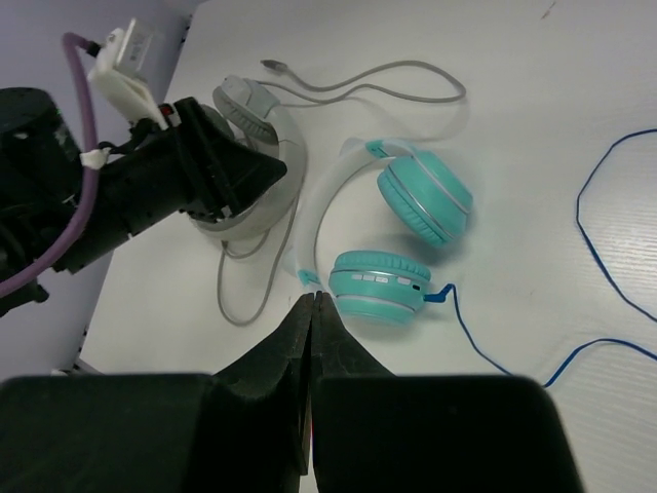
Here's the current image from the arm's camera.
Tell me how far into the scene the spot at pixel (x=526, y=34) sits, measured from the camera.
About 38.4 centimeters from the camera.
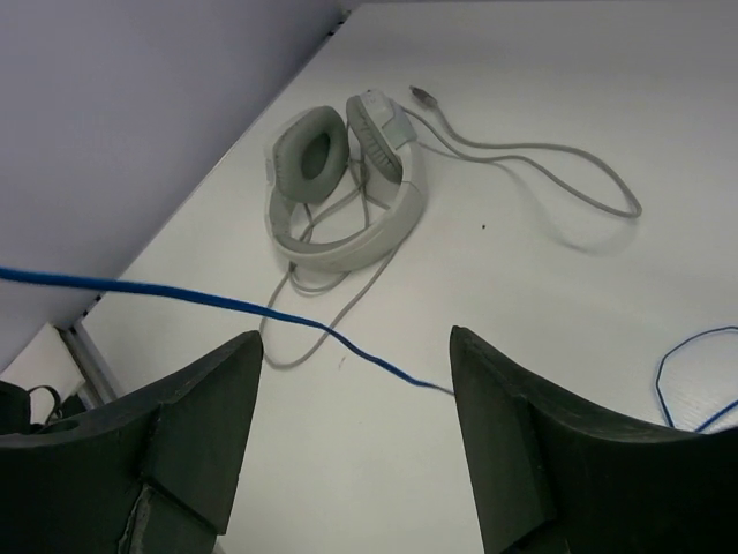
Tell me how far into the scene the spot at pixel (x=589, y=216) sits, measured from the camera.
About 39.3 centimeters from the camera.
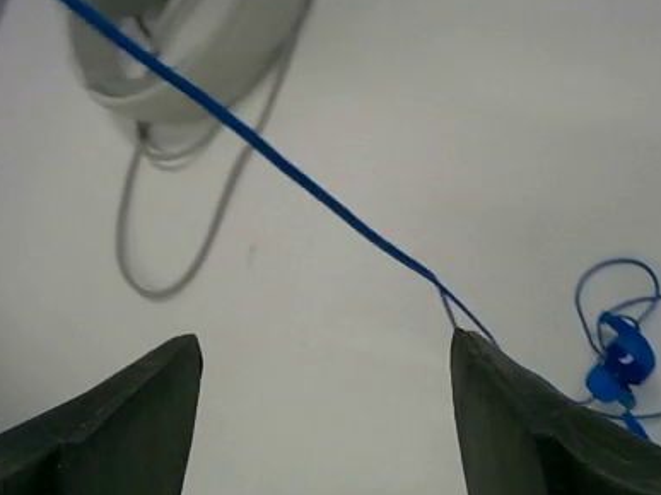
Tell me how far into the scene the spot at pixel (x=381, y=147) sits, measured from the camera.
About 33.1 centimeters from the camera.
